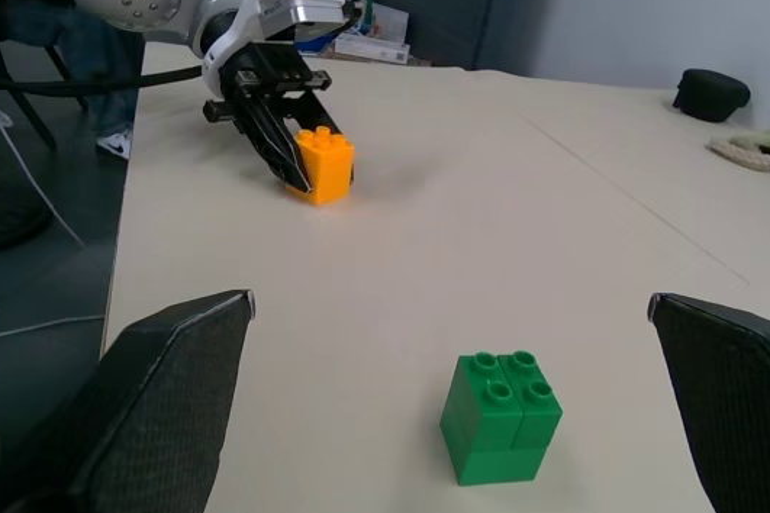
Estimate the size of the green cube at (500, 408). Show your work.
Actual size ≈ 4.7 cm
Edge pixels: (496, 354), (506, 481)
Apparent size = sqrt((506 - 496)^2 + (481 - 354)^2) = 127 px
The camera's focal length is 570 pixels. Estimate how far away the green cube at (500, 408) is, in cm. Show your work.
Depth = focal length * actual size / apparent size = 570 * 4.7 / 127 = 21.1 cm
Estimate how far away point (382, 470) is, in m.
0.206
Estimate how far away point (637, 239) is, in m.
0.412
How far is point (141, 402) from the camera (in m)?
0.062
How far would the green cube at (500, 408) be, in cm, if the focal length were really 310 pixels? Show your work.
Depth = focal length * actual size / apparent size = 310 * 4.7 / 127 = 11.5 cm
